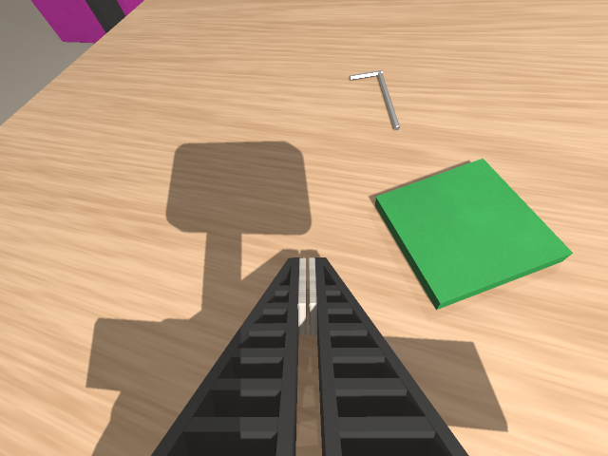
**Question:** Would you say the hex key located at (385, 93) or pixel (499, 241) is farther from the camera?
**Answer:** The hex key located at (385, 93) is farther.

**Question:** So how far away from us is the tile located at (467, 233) in this picture? Give it in cm.
**Answer:** 12.0 cm.

**Question:** Tell me the distance from the camera to pixel (591, 110). Give it in cm.
**Answer:** Depth: 15.3 cm.

**Question:** Camera-to-pixel (598, 222) range? Give it in cm.
**Answer:** 12.2 cm from the camera.

**Question:** I need to know which is nearer the camera, pixel (607, 56) or pixel (243, 251).
**Answer:** Pixel (243, 251) is closest.

**Question:** distance from camera to pixel (498, 142)? Give it in cm.
**Answer:** Somewhere near 15.0 cm.

